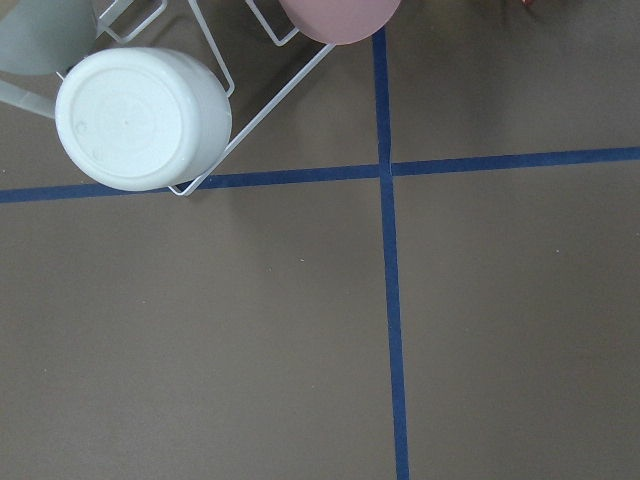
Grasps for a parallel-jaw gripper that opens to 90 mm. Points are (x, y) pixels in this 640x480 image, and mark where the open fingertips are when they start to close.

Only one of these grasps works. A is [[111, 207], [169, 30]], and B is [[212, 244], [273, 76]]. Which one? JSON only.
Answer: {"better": "A", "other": "misses"}

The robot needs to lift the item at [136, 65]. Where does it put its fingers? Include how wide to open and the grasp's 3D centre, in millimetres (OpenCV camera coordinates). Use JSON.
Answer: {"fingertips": [[124, 210], [188, 38]], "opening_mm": 83, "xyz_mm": [-75, -53, 212]}

